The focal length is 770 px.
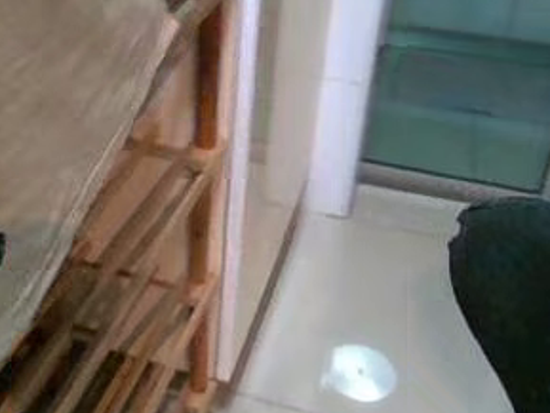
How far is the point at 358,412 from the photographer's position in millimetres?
1063

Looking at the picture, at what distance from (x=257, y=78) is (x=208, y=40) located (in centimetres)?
8.6

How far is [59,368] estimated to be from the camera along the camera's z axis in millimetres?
579

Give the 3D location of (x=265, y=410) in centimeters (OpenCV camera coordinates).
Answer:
(-1.6, 26.6, 105.1)

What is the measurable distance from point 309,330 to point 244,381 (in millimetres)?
138

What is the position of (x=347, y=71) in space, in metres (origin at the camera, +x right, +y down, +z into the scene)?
(0.114, -0.218, 1.255)

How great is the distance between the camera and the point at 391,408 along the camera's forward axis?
1.07m

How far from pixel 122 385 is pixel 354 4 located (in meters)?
0.72

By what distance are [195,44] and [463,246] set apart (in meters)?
0.63

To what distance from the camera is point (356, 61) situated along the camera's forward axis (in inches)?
49.03

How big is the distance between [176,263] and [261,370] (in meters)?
0.33

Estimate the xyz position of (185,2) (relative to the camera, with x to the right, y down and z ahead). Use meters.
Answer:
(-0.074, -0.169, 0.629)

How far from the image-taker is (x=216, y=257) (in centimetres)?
86.0

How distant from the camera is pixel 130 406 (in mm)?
766

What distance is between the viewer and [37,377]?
534mm

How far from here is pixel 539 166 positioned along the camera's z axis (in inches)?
57.43

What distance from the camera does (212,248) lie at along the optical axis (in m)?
0.85

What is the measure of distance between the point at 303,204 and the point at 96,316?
776 millimetres
